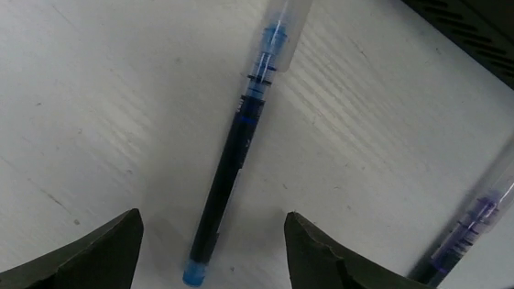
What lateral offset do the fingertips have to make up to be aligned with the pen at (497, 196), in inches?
right 4.7 inches
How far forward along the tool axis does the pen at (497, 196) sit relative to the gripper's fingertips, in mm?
8 millimetres
